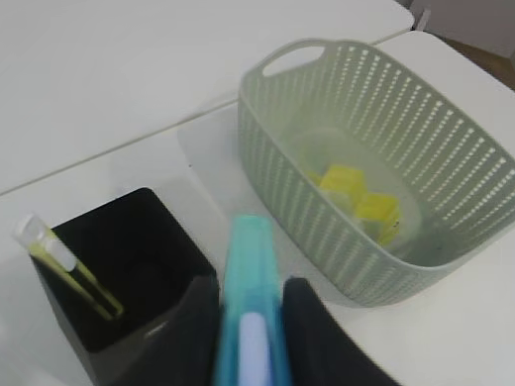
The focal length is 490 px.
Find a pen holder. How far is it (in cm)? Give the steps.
Position in the image: (129, 241)
Opposite edges: (70, 220), (155, 327)
Size in the image = sqrt((155 - 70)^2 + (327 - 220)^2) = 137 px
Actual size: about 7.7 cm
Distance from the camera = focal length * actual size / size in the image = 490 * 7.7 / 137 = 27.5 cm
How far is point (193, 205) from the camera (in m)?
0.416
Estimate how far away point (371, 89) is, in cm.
45.6
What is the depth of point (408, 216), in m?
0.435
